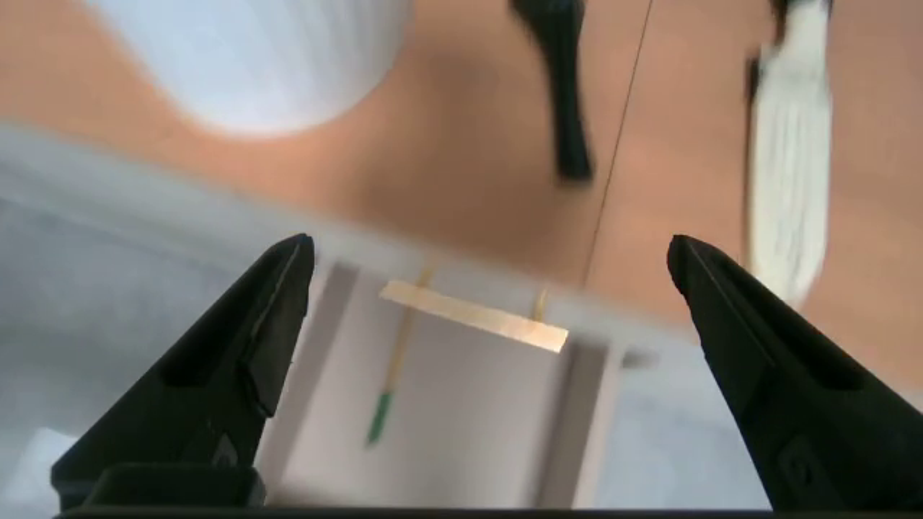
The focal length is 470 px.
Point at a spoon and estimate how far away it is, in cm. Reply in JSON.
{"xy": [561, 87], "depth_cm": 26.8}
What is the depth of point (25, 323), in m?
0.951
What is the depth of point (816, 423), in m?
0.073
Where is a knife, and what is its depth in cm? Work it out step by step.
Pixel: (792, 159)
Edges: (747, 152), (829, 154)
Size in pixels = √((829 - 747)² + (154 - 152)²) = 82 px
Real size ≈ 5.0 cm
Depth = focal length · real size / size in pixels = 470 · 5.0 / 82 = 28.7 cm
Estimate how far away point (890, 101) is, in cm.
30.3
